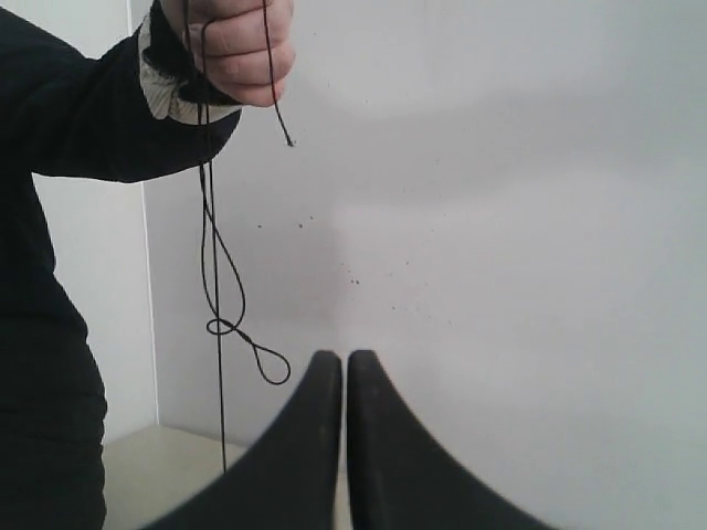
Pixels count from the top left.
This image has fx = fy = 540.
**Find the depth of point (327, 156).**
84.6 cm.

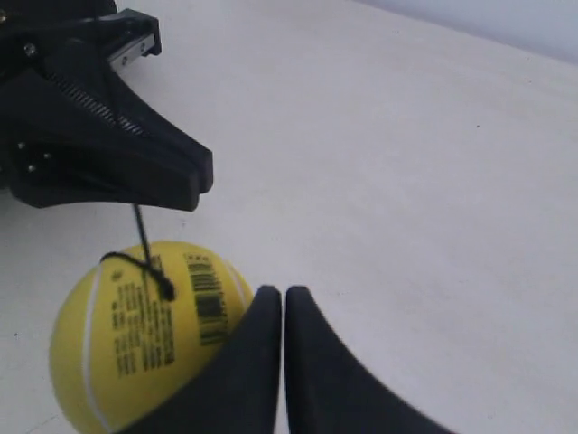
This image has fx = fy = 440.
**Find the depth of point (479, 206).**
30.7 cm.

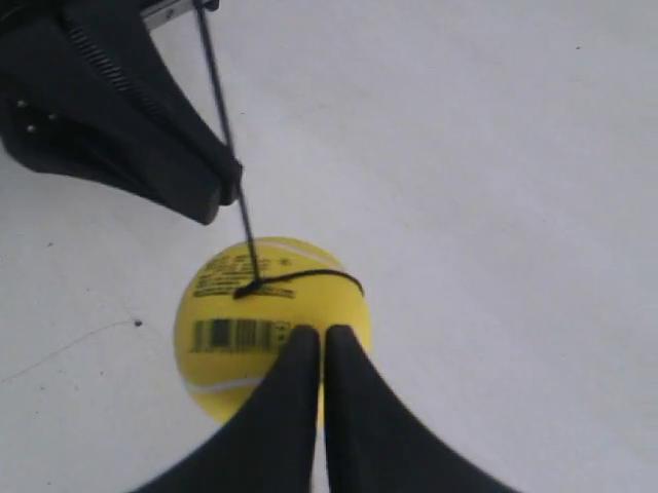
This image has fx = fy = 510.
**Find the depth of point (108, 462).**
21.3 cm.

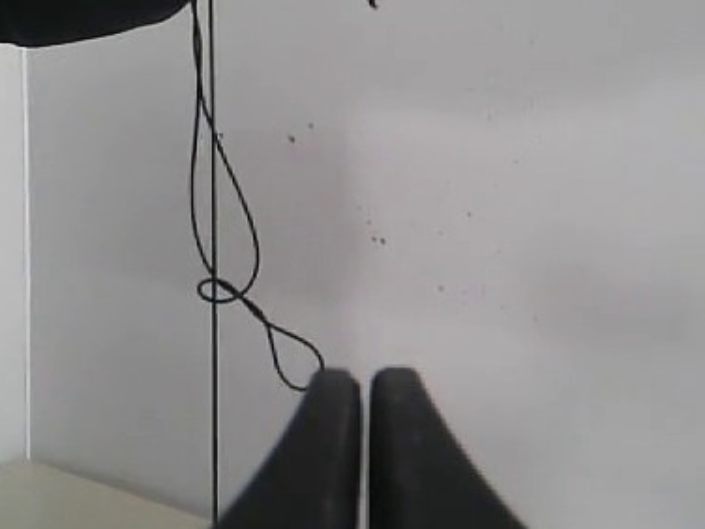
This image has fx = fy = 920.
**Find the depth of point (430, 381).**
83.5 cm.

